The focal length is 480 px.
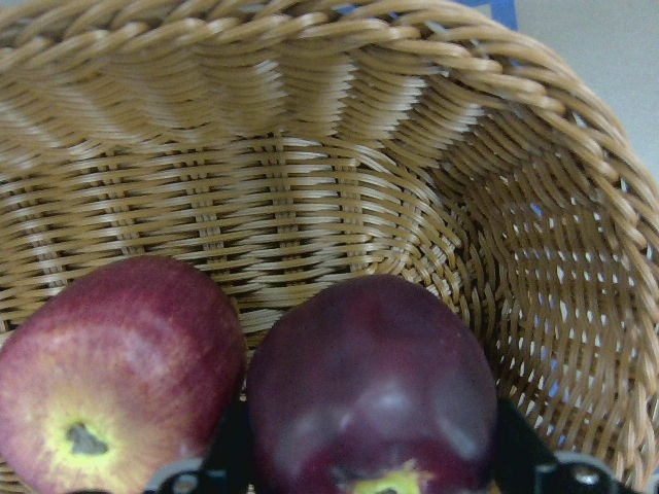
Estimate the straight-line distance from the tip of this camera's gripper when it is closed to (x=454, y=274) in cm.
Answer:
7.6

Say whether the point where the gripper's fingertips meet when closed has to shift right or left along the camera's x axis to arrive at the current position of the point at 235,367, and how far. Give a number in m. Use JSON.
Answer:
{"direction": "left", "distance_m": 0.043}

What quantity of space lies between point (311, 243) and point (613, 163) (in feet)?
0.360

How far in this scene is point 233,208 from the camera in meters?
0.193

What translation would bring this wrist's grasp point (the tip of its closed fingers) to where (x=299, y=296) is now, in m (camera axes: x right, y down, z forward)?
(-0.025, -0.037, 0.040)

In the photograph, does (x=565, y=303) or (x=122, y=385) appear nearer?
(x=122, y=385)

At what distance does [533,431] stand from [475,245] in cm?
9.2

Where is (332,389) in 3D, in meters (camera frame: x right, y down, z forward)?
(0.000, 0.036, 0.121)

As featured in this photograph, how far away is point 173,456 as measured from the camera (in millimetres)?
136

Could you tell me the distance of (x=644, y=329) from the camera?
0.152m

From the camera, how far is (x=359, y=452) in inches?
4.50

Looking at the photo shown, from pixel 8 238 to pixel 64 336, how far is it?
8.6 centimetres

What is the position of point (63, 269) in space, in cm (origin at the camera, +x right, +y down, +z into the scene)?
(-10.8, 0.9, 19.3)

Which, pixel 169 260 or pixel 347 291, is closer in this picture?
pixel 347 291

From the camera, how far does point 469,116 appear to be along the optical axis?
6.13 inches

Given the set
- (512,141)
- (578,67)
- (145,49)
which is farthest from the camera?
(578,67)

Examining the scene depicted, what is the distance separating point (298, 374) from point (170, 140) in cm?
11.1

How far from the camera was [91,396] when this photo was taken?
133 mm

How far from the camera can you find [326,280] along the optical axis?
20.0 centimetres

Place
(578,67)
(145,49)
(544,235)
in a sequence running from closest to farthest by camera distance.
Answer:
(145,49)
(544,235)
(578,67)

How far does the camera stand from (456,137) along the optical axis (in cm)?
16.9

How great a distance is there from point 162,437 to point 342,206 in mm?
108

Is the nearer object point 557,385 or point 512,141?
point 512,141

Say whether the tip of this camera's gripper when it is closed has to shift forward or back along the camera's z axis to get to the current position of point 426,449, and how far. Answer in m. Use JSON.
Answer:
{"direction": "back", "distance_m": 0.044}

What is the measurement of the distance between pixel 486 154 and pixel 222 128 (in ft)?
0.320

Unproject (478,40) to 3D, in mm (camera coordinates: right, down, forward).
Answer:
(40, -56, 129)

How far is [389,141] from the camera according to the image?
0.188 metres
